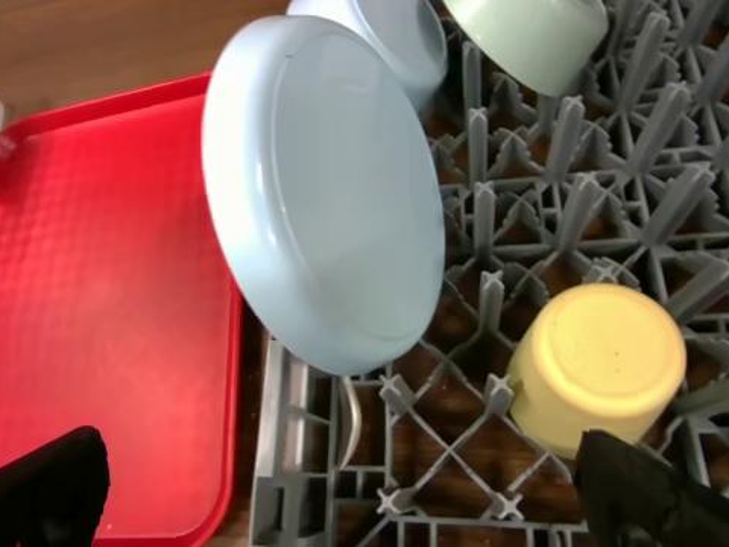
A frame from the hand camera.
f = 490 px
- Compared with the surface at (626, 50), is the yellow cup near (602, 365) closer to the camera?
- yes
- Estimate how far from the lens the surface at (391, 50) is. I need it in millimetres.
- roughly 300 millimetres
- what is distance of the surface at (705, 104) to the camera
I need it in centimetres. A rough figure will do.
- roughly 35 centimetres
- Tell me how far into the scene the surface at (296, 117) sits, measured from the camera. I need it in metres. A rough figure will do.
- roughly 0.20 metres
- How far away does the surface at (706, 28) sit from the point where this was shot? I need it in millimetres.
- roughly 356 millimetres
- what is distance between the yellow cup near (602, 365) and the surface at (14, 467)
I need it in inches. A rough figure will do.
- roughly 8 inches
